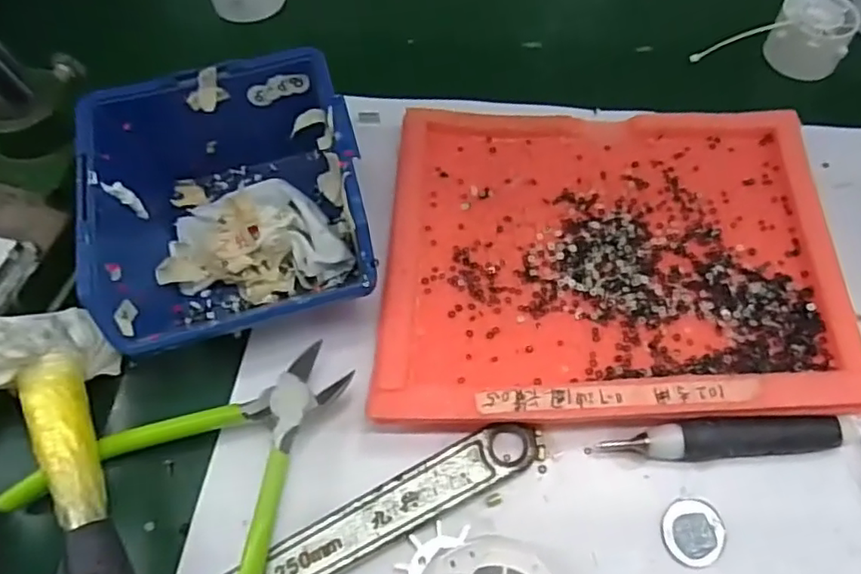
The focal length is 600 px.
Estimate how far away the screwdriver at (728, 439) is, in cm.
27.8
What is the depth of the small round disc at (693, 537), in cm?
26.7
